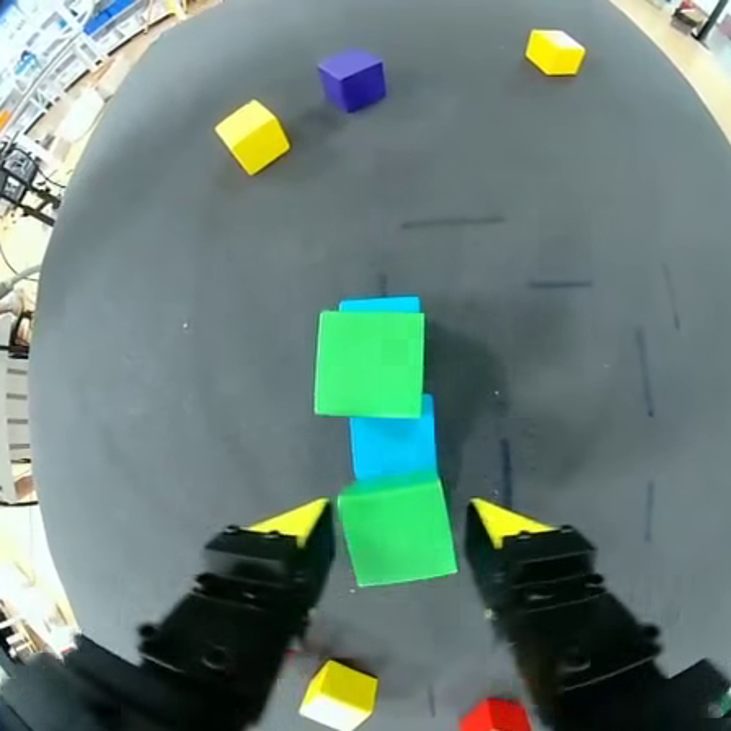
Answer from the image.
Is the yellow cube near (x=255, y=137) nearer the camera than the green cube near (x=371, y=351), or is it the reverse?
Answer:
the green cube
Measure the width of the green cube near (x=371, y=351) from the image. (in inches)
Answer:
I'd say 1 in.
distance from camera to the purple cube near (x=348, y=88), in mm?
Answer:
Around 145 mm.
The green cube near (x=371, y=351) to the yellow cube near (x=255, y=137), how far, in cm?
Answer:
My estimate is 15 cm.
